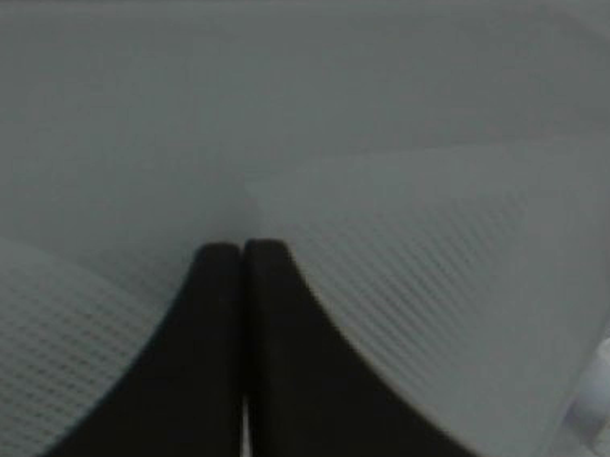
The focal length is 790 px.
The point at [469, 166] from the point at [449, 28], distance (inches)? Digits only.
1
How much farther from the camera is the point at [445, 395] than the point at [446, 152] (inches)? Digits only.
2
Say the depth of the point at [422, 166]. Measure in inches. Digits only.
5
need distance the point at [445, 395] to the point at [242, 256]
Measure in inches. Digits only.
3
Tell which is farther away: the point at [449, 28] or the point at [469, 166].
point at [469, 166]
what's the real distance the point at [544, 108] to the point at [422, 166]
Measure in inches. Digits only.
1
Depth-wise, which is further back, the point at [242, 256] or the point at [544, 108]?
point at [544, 108]
